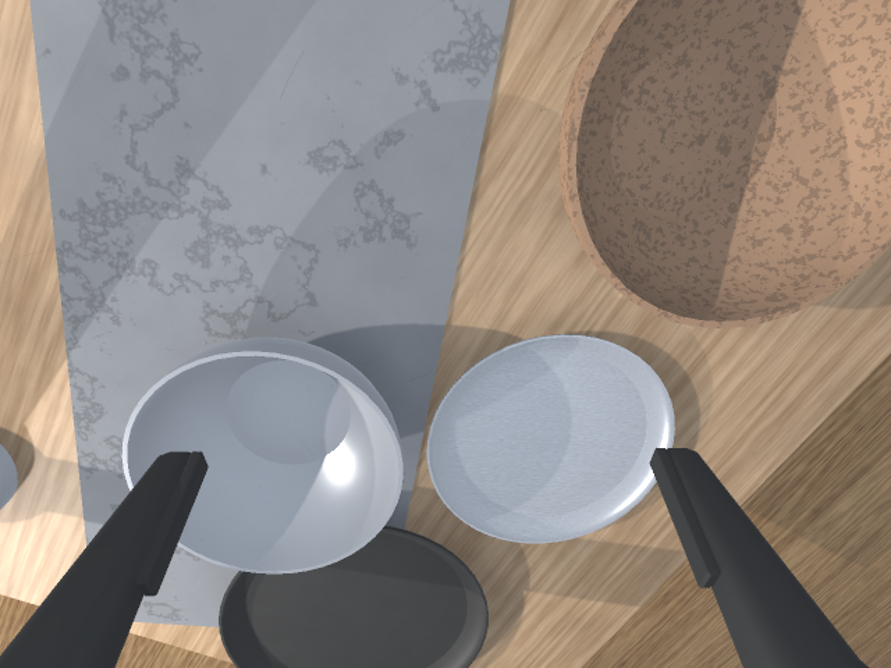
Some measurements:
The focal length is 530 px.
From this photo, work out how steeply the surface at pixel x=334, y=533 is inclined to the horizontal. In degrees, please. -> 76 degrees.
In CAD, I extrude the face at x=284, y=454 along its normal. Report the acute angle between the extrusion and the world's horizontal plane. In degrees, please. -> 90 degrees.
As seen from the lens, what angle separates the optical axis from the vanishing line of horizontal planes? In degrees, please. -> 66 degrees.
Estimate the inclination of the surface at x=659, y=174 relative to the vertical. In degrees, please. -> 90 degrees.
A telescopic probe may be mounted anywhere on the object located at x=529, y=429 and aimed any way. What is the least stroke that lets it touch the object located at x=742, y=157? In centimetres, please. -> 5.2 cm.
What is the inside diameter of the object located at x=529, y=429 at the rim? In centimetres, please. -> 18.3 cm.
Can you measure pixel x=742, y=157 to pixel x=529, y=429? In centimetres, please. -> 23.0 cm.
